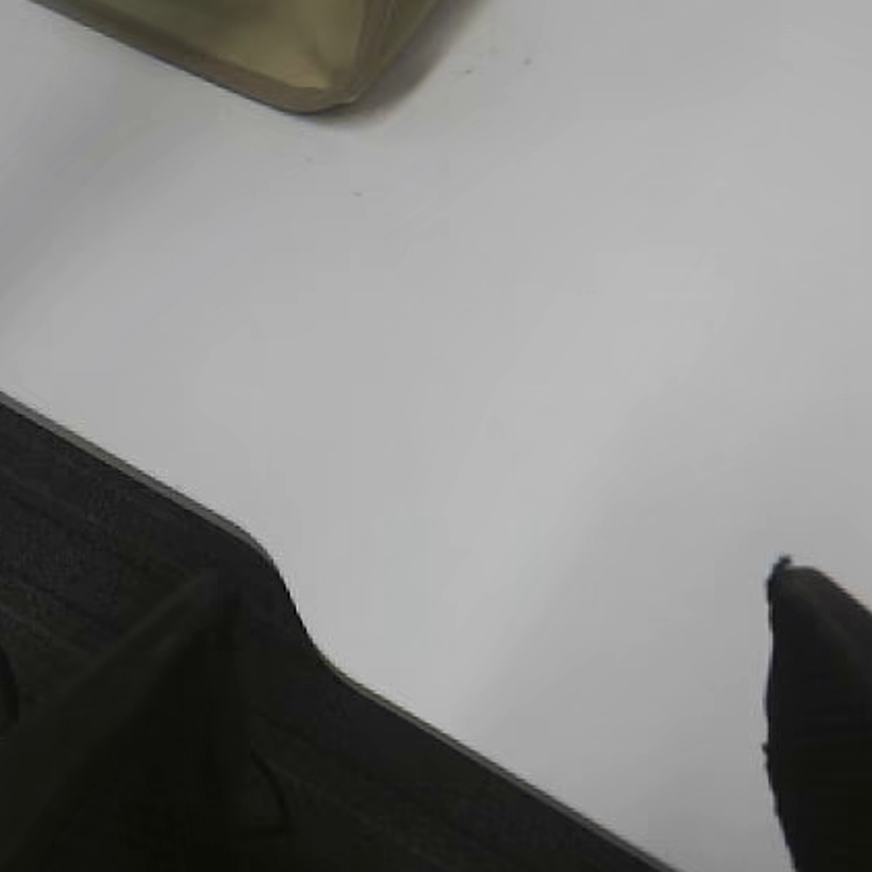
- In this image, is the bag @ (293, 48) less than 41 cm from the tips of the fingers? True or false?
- true
